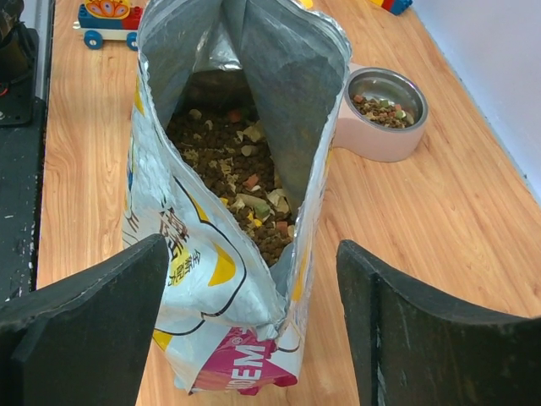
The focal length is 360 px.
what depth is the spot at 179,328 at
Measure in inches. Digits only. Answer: 9.1
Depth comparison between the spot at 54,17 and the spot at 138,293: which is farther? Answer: spot at 54,17
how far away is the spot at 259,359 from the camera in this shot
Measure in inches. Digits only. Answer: 9.2
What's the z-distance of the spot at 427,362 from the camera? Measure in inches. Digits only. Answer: 2.6
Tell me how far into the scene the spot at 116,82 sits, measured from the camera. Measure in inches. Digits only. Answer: 21.8
